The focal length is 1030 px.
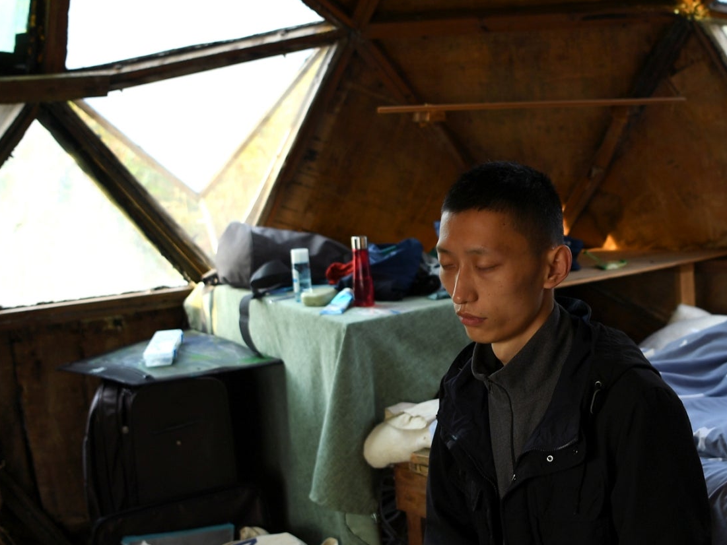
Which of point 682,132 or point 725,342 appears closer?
point 725,342

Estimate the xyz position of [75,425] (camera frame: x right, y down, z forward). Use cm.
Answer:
(-115, 62, 451)

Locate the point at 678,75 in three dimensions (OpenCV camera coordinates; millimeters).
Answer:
(1536, -970, 4887)

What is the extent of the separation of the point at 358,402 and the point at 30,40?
2.01 metres

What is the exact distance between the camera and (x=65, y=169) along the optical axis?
454 centimetres

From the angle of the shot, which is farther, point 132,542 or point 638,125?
point 638,125

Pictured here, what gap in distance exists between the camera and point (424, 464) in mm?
3254

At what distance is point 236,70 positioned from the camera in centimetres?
484

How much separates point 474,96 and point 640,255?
3.86ft

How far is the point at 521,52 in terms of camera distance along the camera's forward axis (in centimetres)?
496

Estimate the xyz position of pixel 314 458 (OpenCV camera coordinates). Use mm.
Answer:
(-166, 671, 3825)

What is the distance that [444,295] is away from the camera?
410 cm

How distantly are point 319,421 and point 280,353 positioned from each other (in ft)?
1.30

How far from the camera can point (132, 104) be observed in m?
4.60

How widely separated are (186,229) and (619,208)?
2.24 m

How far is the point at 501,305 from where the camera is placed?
1.87m

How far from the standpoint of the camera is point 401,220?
528 cm

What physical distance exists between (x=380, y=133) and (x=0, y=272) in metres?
1.78

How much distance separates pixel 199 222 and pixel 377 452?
1726mm

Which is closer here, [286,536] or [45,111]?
[286,536]

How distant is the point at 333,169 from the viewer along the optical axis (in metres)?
5.00
